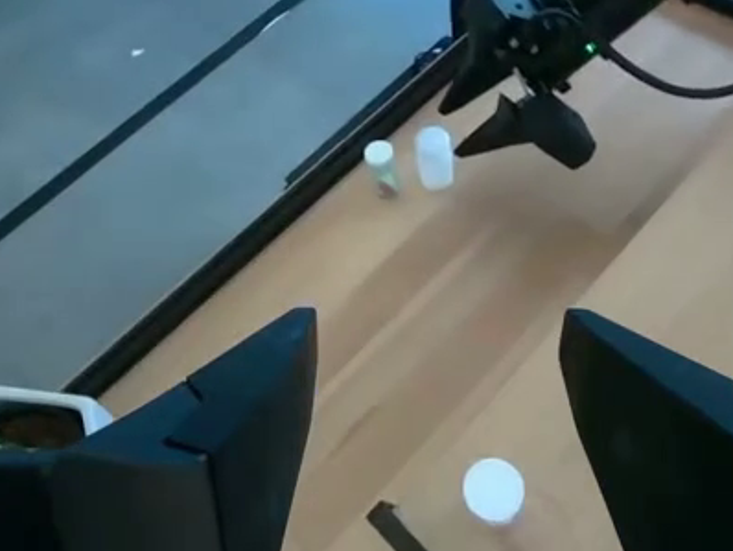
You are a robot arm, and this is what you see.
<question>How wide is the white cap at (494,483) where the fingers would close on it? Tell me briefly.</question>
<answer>The real width of the white cap at (494,483) is roughly 26 millimetres.</answer>
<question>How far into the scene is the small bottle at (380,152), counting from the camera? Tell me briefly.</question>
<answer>From where the picture was taken, the small bottle at (380,152) is about 548 millimetres away.</answer>
